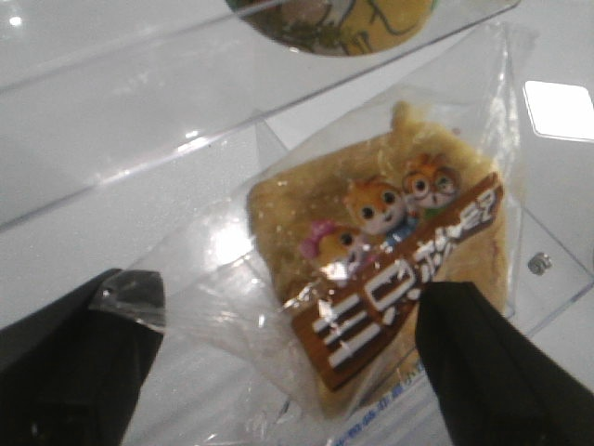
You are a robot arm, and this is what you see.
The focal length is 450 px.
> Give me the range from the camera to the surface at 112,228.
Around 30.3 cm
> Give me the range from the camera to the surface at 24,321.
Around 8.0 cm
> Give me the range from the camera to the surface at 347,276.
Around 13.4 cm
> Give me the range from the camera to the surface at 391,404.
Around 26.3 cm
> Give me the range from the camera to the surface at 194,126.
Around 35.8 cm
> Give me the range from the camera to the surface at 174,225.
Around 31.0 cm
